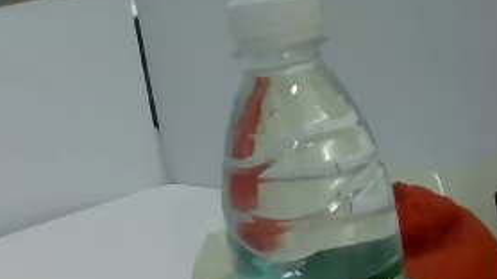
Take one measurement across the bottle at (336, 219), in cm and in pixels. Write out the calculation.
True size ≈ 5.8 cm
Opposite edges: (227, 238), (396, 210)
Apparent size = sqrt((396 - 227)^2 + (238 - 210)^2) = 171 px
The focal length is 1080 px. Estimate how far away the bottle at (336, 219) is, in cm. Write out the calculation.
Depth = focal length * true size / apparent size = 1080 * 5.8 / 171 = 36.6 cm
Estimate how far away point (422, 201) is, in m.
0.494
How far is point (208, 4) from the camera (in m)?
0.850
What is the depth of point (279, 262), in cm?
35.3
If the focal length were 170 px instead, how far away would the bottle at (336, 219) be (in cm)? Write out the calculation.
Depth = focal length * true size / apparent size = 170 * 5.8 / 171 = 5.8 cm
